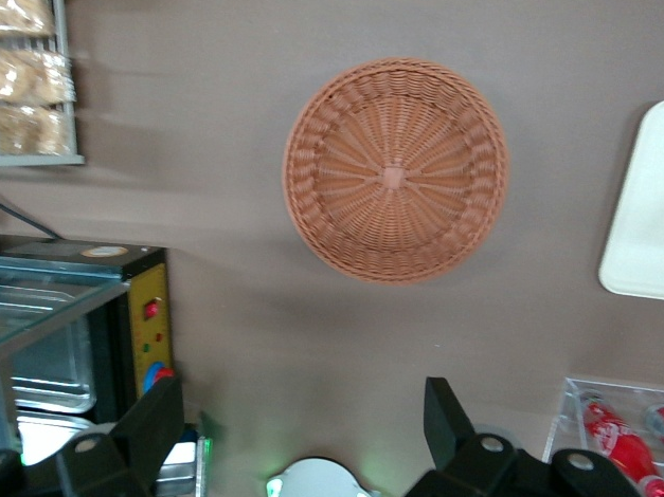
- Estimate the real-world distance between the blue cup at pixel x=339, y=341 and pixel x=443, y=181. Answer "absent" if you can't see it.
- absent
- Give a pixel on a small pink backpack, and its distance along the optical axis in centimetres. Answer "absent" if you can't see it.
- absent
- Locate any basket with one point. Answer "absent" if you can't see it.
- x=395, y=168
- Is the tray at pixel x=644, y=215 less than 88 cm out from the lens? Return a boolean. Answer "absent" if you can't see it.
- true
